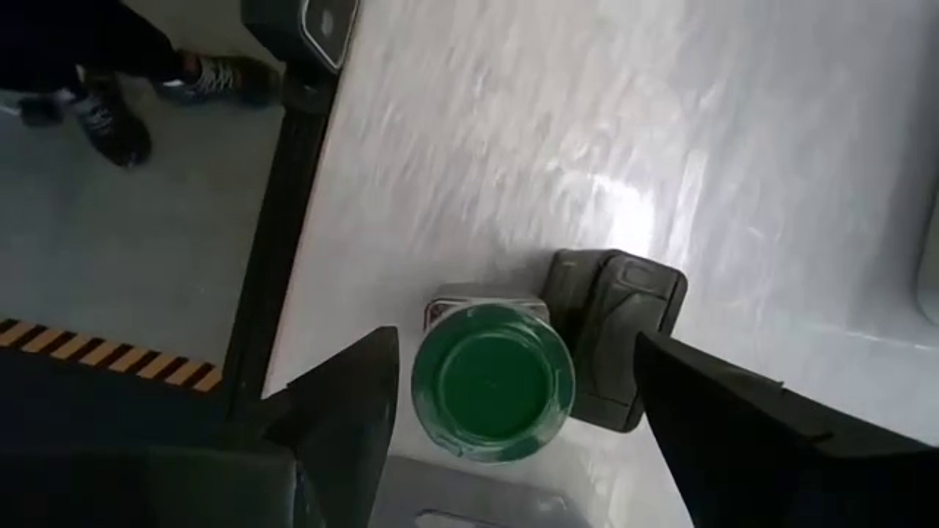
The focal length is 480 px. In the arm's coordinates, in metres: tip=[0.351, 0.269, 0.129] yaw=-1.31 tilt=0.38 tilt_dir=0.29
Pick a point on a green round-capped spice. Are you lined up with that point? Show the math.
Green round-capped spice: at (490, 383)
Spot straight below the gripper: (518, 344)
Gap right in the image ~ -0.007 m
Gap up in the image ~ -0.010 m
Image right, in the arm's axes = (cos(yaw), sin(yaw)) = (cos(-1.31), sin(-1.31)) = (0.258, -0.966)
Image up, in the arm's axes = (-sin(yaw), cos(yaw)) = (0.966, 0.258)
Move = gap right * image right + gap up * image up = -0.007 * (0.258, -0.966) + (-0.010) * (0.966, 0.258) = (-0.011, 0.004) m
Goal = tip + move = (0.351, 0.269) + (-0.011, 0.004) = (0.340, 0.273) m
Length of the move = sqrt((-0.011)**2 + 0.004**2) = 0.012 m
Lined up (within 0.02 m)? 0.012 < 0.02, so yes
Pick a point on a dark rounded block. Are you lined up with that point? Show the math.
Dark rounded block: at (618, 338)
Spot straight below the gripper: (518, 344)
Gap right in the image ~ 0.036 m
Gap up in the image ~ -0.003 m
Image right, in the arm's axes = (cos(yaw), sin(yaw)) = (cos(-1.31), sin(-1.31)) = (0.258, -0.966)
Image up, in the arm's axes = (-sin(yaw), cos(yaw)) = (0.966, 0.258)
Move = gap right * image right + gap up * image up = 0.036 * (0.258, -0.966) + (-0.003) * (0.966, 0.258) = (0.006, -0.036) m
Goal = tip + move = (0.351, 0.269) + (0.006, -0.036) = (0.357, 0.233) m
Length of the move = sqrt(0.006**2 + (-0.036)**2) = 0.036 m
Lined up (within 0.02 m)? 0.036 >= 0.02, so no
